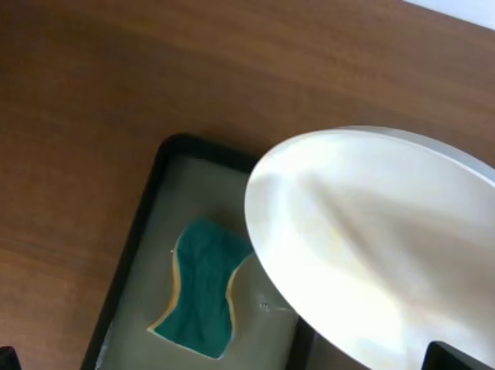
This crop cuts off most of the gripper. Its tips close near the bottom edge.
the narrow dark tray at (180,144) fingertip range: 33.4 cm
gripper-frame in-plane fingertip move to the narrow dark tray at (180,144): 4.5 cm left / 3.5 cm down
